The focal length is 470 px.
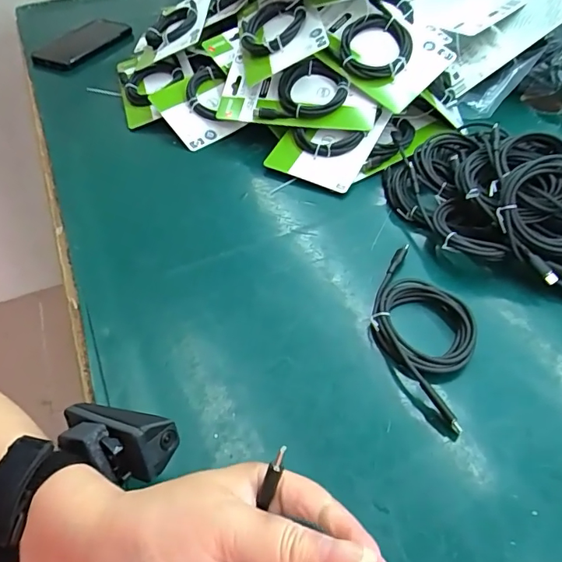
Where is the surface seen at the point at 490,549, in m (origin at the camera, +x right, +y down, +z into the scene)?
(0.122, 0.156, 0.272)

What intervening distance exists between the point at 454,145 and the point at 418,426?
327 millimetres

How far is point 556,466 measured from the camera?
0.306 metres

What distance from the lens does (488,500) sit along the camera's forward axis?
11.45 inches

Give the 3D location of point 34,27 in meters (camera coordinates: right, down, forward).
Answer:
(-0.432, -0.445, 0.822)

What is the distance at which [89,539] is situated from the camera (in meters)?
0.193

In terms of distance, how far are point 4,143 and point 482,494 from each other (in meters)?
1.153

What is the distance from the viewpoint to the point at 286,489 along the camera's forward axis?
8.43 inches

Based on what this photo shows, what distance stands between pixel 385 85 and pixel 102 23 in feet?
1.792

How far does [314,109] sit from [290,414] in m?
0.348

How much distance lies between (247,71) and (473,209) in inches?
12.02

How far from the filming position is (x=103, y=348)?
0.371 meters

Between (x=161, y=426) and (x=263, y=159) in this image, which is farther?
(x=263, y=159)

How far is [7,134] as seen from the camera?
104.2 cm

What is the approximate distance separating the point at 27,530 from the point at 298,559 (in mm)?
129

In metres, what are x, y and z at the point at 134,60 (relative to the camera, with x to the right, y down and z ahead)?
(-0.213, -0.320, 0.680)

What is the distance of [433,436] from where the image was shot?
1.049 feet

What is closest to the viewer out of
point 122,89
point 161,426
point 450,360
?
point 161,426

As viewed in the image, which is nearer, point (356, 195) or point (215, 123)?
point (356, 195)

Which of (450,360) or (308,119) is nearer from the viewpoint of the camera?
(450,360)

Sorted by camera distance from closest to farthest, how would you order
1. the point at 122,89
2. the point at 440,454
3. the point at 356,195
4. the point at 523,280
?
the point at 440,454 < the point at 523,280 < the point at 356,195 < the point at 122,89

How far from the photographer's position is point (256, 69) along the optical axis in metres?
0.546

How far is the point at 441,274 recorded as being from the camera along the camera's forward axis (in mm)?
423
